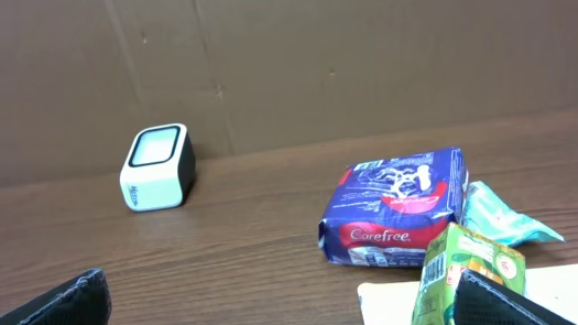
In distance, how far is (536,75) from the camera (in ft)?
1.833

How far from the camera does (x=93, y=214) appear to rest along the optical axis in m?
0.545

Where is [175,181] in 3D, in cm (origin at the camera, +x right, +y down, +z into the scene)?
(-16.1, 2.7, 50.2)

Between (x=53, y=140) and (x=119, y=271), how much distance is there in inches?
15.97

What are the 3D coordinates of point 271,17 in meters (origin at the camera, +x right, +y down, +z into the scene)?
(-0.028, -0.225, 0.548)

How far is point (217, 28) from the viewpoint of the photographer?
56.2 cm

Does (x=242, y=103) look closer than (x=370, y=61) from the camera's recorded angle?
No

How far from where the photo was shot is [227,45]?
22.53 inches

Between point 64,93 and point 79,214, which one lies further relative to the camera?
point 64,93

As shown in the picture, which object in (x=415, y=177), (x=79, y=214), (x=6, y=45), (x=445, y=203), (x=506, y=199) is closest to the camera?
(x=445, y=203)

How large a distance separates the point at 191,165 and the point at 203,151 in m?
0.093

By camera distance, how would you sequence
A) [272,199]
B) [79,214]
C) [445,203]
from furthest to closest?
[79,214]
[272,199]
[445,203]

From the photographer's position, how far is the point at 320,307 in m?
0.315

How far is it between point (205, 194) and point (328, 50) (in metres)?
0.296

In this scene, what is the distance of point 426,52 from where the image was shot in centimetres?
55.4

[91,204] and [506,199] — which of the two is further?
[91,204]

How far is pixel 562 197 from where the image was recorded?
0.386 m

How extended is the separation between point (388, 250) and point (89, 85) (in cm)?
57.5

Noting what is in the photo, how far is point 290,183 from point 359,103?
19.0 cm

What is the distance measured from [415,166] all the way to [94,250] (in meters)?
0.408

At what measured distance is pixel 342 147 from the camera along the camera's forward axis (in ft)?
1.959

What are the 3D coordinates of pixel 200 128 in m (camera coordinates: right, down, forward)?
(-0.159, -0.061, 0.640)

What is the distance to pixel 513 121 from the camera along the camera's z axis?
22.22 inches
